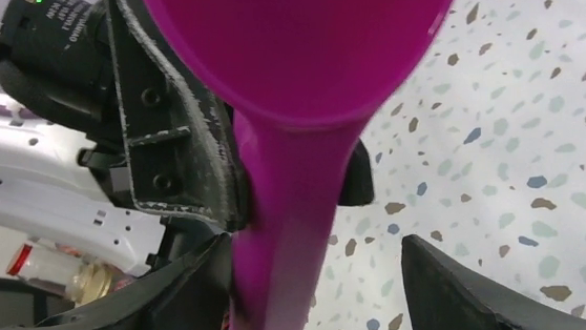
Query: Check whether the glossy purple plastic scoop sits less than 50 mm away from the jaw tips. Answer yes or no.
Result: No.
